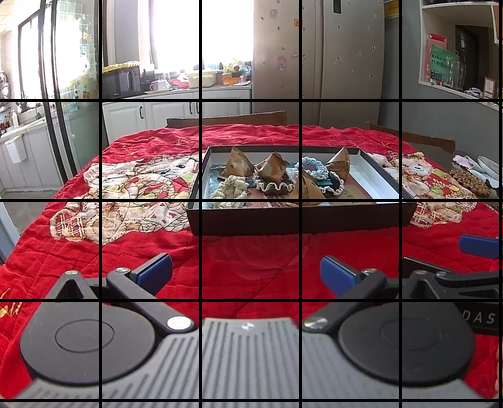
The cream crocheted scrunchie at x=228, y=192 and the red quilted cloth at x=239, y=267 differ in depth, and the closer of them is the red quilted cloth.
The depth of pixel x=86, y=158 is 178.4 cm.
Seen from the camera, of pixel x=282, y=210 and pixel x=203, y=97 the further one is pixel x=203, y=97.
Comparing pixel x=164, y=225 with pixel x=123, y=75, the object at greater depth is pixel x=123, y=75.
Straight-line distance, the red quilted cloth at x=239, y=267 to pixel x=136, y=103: 197.4 cm.
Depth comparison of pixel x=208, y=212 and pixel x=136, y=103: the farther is pixel x=136, y=103.
